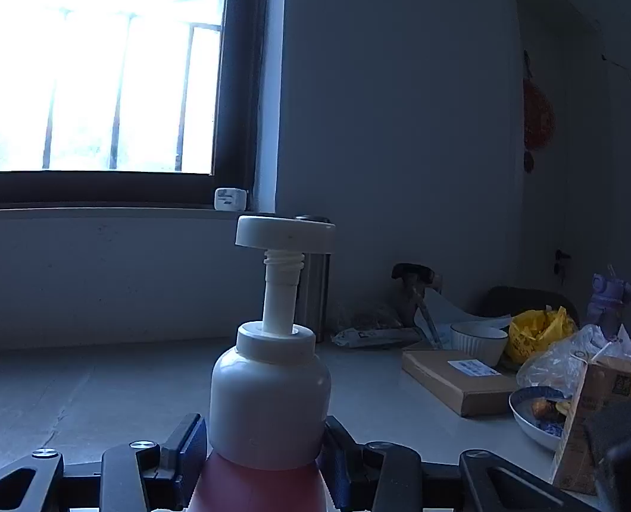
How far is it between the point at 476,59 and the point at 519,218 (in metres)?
0.547

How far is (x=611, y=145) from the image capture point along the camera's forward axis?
1.982 m

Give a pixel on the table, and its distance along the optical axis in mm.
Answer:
[78,384], 578 mm

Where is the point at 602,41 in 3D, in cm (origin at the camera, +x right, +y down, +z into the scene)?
(165.8, -128.0, 195.2)

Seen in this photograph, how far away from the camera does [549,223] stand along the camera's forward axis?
201.5 cm

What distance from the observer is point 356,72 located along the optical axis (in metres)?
1.046

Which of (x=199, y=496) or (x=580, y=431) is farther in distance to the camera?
(x=580, y=431)

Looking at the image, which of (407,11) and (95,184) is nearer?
(95,184)

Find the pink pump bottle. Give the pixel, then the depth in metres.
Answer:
(263, 432), 0.114 metres

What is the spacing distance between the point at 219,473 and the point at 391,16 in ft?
4.085

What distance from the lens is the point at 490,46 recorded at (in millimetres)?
1315

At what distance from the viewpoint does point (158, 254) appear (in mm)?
844

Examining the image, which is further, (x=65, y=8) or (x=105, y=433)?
(x=65, y=8)

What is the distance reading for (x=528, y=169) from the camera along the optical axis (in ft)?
6.158

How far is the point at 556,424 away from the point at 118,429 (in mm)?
581

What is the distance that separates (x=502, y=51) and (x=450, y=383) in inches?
49.51

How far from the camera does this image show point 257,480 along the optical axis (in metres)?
0.113

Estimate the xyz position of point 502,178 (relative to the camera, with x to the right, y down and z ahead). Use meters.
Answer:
(0.607, -0.264, 1.353)

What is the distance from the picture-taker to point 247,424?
11.4cm
